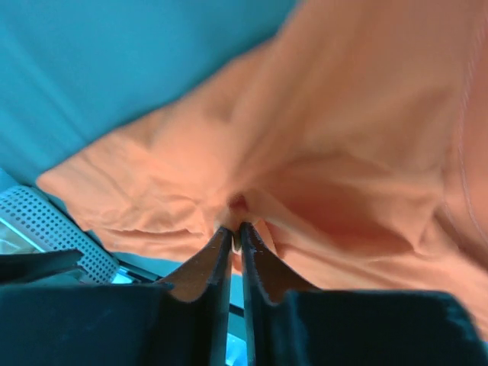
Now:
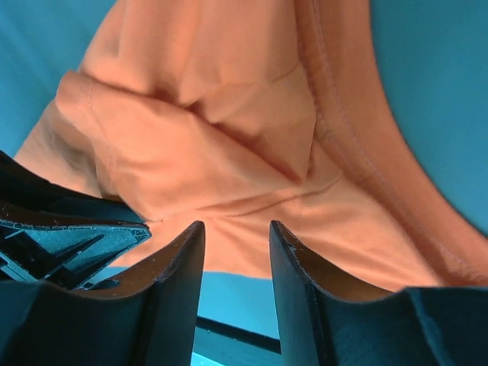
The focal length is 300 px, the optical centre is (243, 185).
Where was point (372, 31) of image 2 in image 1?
out of view
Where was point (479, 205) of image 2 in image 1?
out of view
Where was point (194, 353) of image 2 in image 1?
[226, 331]
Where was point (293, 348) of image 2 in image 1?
on the gripper
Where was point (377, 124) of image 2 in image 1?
out of view
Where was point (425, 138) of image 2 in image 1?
out of view
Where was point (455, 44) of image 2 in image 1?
out of view
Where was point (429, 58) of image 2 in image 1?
out of view
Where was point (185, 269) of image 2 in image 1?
on the gripper
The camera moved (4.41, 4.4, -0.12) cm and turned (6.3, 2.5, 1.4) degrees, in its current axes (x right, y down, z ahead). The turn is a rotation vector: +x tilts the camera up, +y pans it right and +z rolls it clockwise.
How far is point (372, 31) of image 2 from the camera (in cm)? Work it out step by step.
Same point in image 1: out of view, so can't triangulate
Depth by eye ≈ 10.3 cm
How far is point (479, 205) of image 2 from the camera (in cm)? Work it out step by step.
Same point in image 1: out of view, so can't triangulate
Depth by eye ≈ 12.5 cm
